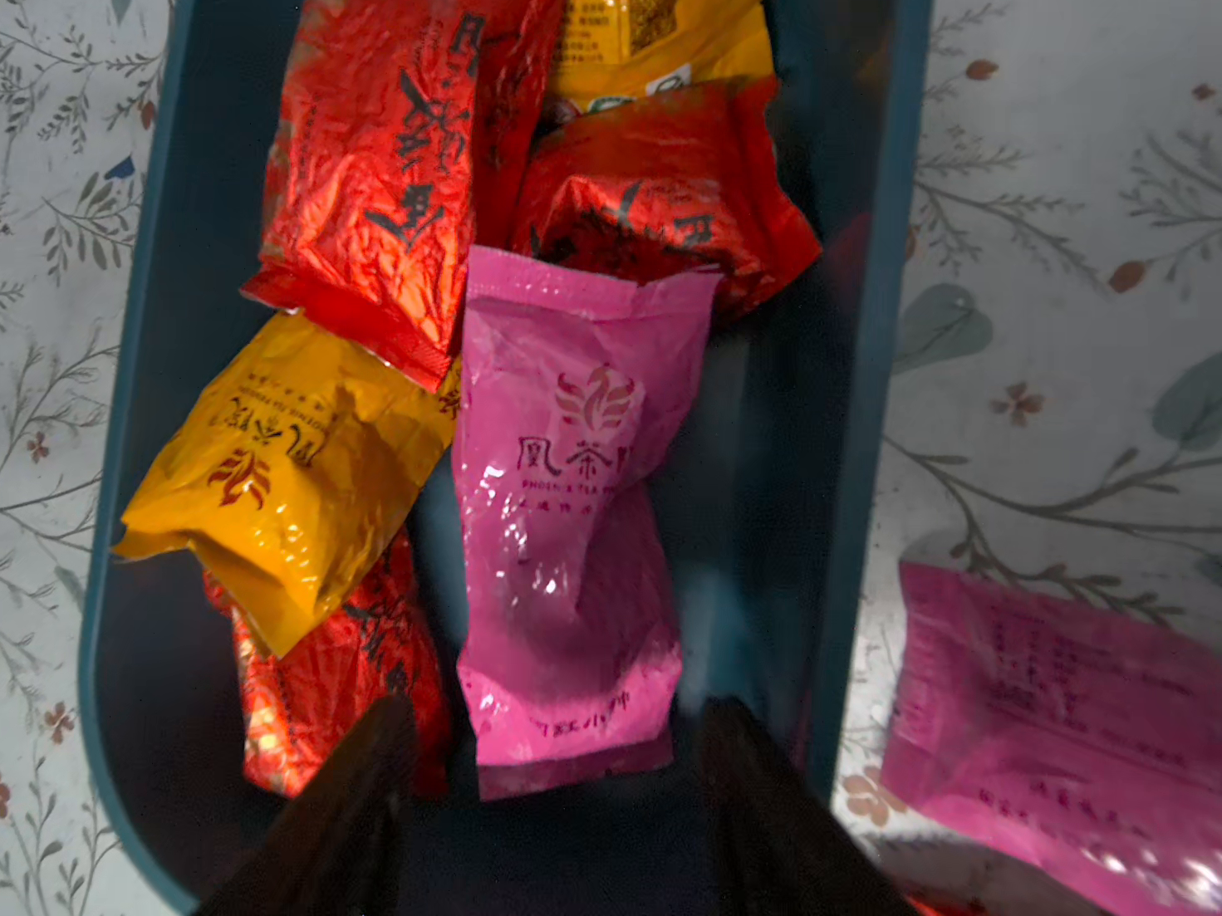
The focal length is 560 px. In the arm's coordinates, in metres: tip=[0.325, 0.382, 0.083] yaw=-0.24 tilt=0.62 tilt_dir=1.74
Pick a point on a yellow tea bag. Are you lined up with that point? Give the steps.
Yellow tea bag: pixel (289, 474)
Going straight down, the gripper lands at: (599, 672)
Error right in the image ≈ -0.065 m
Error up in the image ≈ 0.040 m
Image right, in the arm's axes = (cos(yaw), sin(yaw)) = (cos(-0.24), sin(-0.24)) = (0.971, -0.238)
Image up, in the arm's axes = (-sin(yaw), cos(yaw)) = (0.238, 0.971)
Move = error right × image right + error up × image up = -0.065 × (0.971, -0.238) + 0.040 × (0.238, 0.971) = (-0.054, 0.054) m
New position = tip + move = (0.325, 0.382) + (-0.054, 0.054) = (0.271, 0.436) m
Length of the move = √((-0.054)² + 0.054²) = 0.076 m
Lined up (within 0.02 m)? 0.076 ≥ 0.02, so no
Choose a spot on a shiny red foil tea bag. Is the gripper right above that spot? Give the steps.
Shiny red foil tea bag: pixel (428, 28)
Going straight down, the gripper lands at: (599, 672)
Error right in the image ≈ -0.031 m
Error up in the image ≈ 0.128 m
Image right, in the arm's axes = (cos(yaw), sin(yaw)) = (cos(-0.24), sin(-0.24)) = (0.971, -0.238)
Image up, in the arm's axes = (-sin(yaw), cos(yaw)) = (0.238, 0.971)
Move = error right × image right + error up × image up = -0.031 × (0.971, -0.238) + 0.128 × (0.238, 0.971) = (0.000, 0.132) m
New position = tip + move = (0.325, 0.382) + (0.000, 0.132) = (0.325, 0.514) m
Length of the move = √(0.000² + 0.132²) = 0.132 m
Lined up (within 0.02 m)? 0.132 ≥ 0.02, so no
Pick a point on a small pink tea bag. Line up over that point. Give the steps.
Small pink tea bag: pixel (582, 350)
Going straight down, the gripper lands at: (599, 672)
Error right in the image ≈ 0.000 m
Error up in the image ≈ 0.064 m
Image right, in the arm's axes = (cos(yaw), sin(yaw)) = (cos(-0.24), sin(-0.24)) = (0.971, -0.238)
Image up, in the arm's axes = (-sin(yaw), cos(yaw)) = (0.238, 0.971)
Move = error right × image right + error up × image up = 0.000 × (0.971, -0.238) + 0.064 × (0.238, 0.971) = (0.015, 0.062) m
New position = tip + move = (0.325, 0.382) + (0.015, 0.062) = (0.340, 0.444) m
Length of the move = √(0.015² + 0.062²) = 0.064 m
Lined up before moving (within 0.02 m)? 0.064 ≥ 0.02, so no
